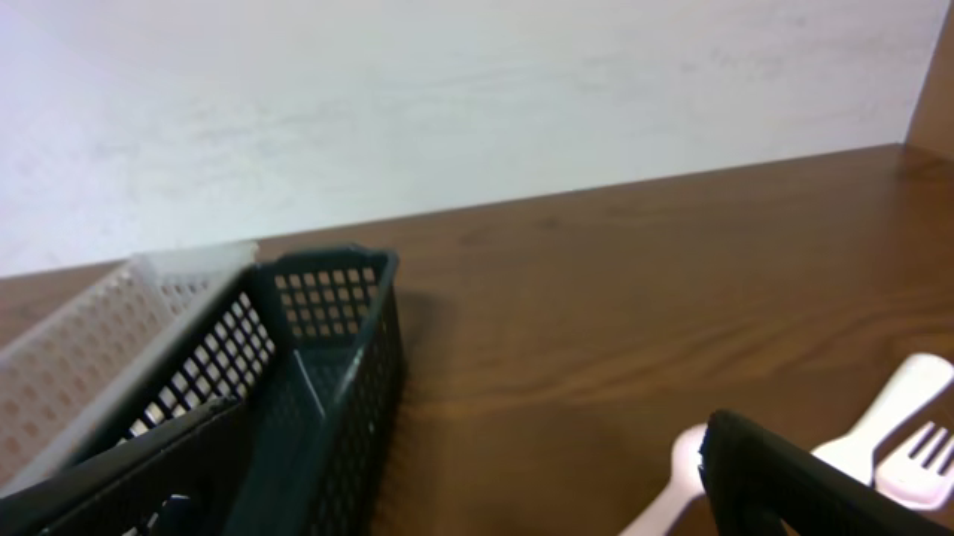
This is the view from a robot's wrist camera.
Input: If you stood where the camera is, facing the same way, which way, left or right, would you turn your head to look straight at the white plastic fork at 913,475? Format: JSON
Output: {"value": "right"}
Input: If a robot asked for the item further left, in the camera's view, chose wrongly, which did it take, the white plastic fork at 913,475 or the white spoon at 683,489? Format: JSON
Output: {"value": "the white plastic fork"}
Input: In a per-half count of items, which half's total, left or right, does the white spoon at 683,489 not add to? Format: JSON
Output: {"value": "left"}
